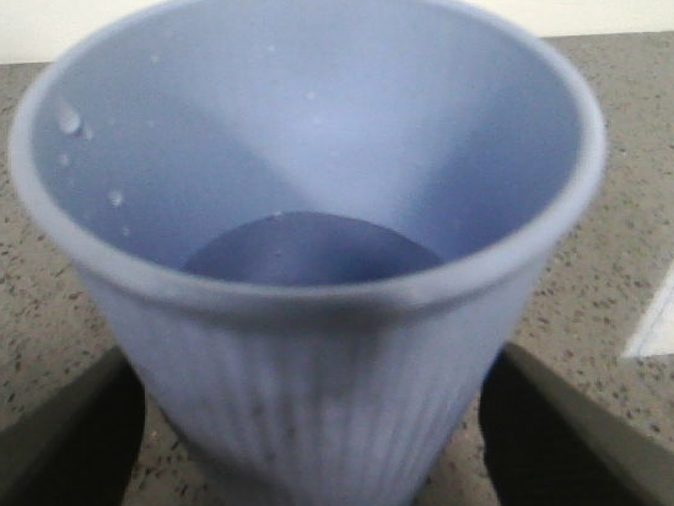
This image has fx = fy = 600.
1. What's the camera's distance to point column 592, row 7?
Roughly 34.2 cm.
2. What distance separates point column 151, row 272 from the camera?
Maybe 6.6 cm.
3. Out of point column 490, row 38 and point column 530, row 232, which one is the farther away?
Point column 490, row 38 lies farther out.
4. what depth is point column 317, row 74 at
Roughly 12.3 cm.
